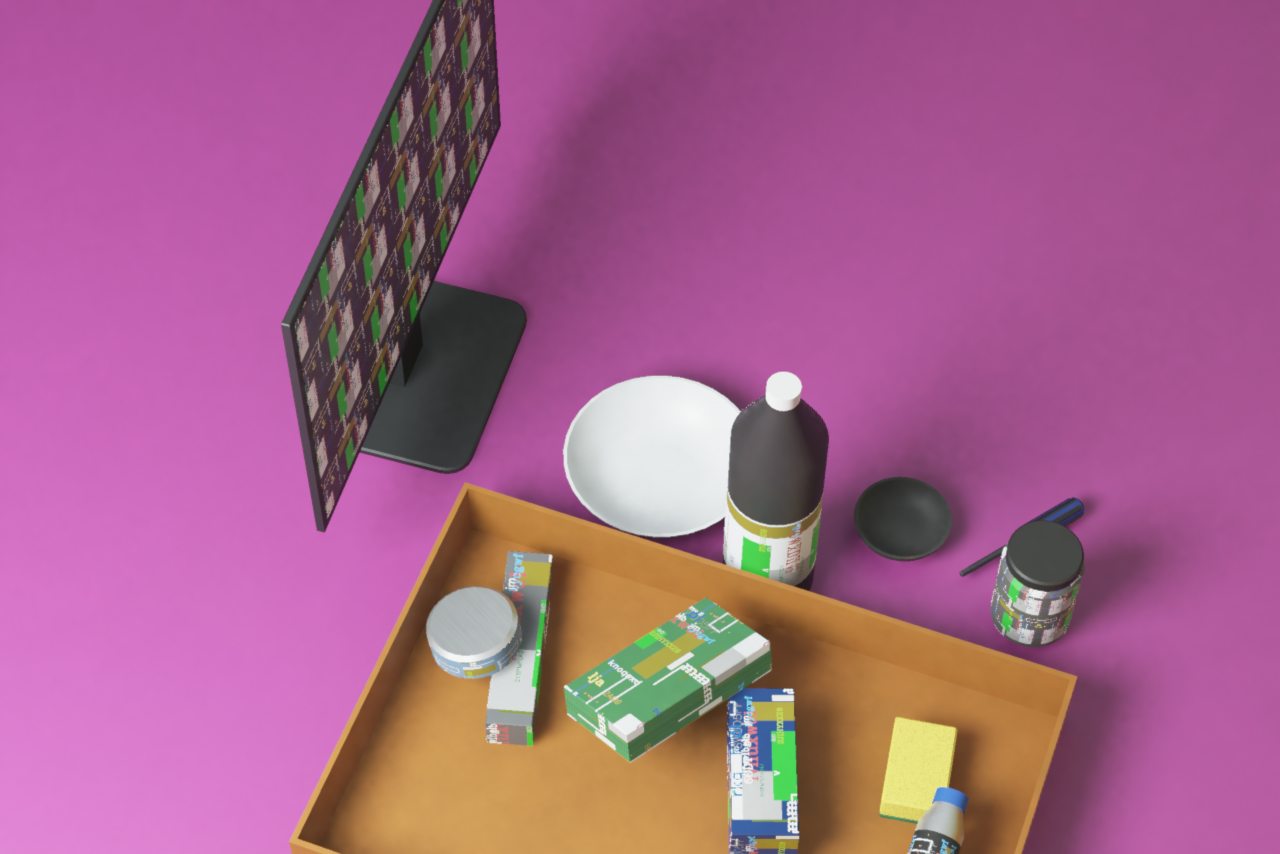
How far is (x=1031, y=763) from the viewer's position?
8.062ft

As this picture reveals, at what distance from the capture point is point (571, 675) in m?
2.507

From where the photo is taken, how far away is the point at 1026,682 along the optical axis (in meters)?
2.456

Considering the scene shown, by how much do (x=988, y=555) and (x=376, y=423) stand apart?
0.616m

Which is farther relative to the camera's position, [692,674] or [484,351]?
[484,351]

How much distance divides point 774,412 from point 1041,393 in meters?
0.468

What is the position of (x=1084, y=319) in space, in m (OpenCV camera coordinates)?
(0.456, -0.110, 2.750)

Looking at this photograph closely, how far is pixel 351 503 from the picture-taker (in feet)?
8.588

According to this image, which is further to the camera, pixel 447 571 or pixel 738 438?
pixel 447 571

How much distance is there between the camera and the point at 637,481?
8.626 feet

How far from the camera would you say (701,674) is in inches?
94.04

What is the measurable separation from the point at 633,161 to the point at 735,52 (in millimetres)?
193

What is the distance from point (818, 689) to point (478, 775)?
327 millimetres

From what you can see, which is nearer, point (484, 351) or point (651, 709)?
point (651, 709)

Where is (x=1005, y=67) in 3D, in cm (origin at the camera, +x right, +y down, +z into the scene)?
(40.2, -39.5, 294.6)

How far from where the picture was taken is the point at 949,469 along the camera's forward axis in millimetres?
2644

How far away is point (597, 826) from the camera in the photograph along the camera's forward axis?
7.936 feet
